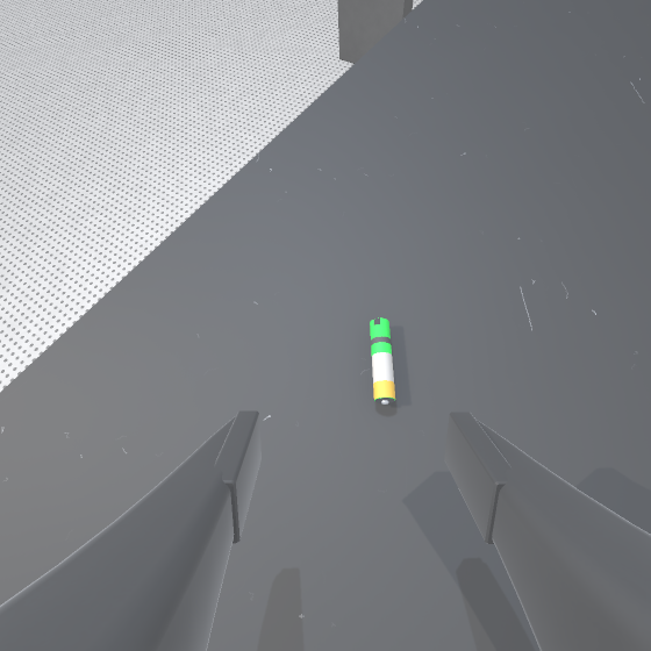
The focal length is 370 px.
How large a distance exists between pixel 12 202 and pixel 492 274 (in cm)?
209.6

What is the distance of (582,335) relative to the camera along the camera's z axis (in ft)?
0.639

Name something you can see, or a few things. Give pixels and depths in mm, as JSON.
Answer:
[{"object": "battery", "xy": [381, 362], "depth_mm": 185}]

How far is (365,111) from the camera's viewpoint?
11.70 inches

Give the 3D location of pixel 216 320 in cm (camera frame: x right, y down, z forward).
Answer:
(-6.4, -0.3, 21.5)

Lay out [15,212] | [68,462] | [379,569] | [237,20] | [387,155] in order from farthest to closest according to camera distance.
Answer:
[237,20], [15,212], [387,155], [68,462], [379,569]

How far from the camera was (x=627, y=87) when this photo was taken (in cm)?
28.7

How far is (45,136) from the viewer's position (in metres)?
1.826

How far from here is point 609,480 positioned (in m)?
0.162

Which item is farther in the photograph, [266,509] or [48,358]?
[48,358]

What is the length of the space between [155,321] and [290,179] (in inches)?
5.39

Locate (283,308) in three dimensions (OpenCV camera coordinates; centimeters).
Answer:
(-2.5, -1.0, 21.6)

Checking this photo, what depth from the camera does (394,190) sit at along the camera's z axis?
254 mm

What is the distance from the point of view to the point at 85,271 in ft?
4.599

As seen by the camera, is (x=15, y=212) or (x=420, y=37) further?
(x=15, y=212)

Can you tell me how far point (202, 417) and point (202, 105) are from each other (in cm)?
210.7

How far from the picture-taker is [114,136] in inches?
70.30

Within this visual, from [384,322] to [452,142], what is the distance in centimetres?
16.7
